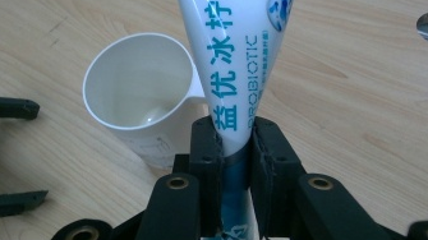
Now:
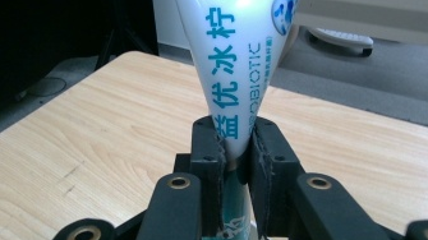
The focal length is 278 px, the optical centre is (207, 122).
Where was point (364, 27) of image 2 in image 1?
out of view
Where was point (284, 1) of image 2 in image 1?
moved
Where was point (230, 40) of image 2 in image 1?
moved
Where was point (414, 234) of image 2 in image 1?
on the gripper
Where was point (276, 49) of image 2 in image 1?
moved
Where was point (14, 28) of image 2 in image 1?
out of view
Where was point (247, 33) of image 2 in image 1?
moved
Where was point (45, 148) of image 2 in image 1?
[31, 6]
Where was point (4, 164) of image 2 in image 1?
out of view
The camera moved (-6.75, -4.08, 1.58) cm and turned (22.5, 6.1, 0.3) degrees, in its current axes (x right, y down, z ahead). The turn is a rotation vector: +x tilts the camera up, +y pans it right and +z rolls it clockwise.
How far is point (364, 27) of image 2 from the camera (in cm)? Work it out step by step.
In image 1: out of view, so can't triangulate
Estimated depth ≈ 118.5 cm
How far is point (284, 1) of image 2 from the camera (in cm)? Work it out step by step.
In image 1: it moved, so can't triangulate
Estimated depth ≈ 7.0 cm
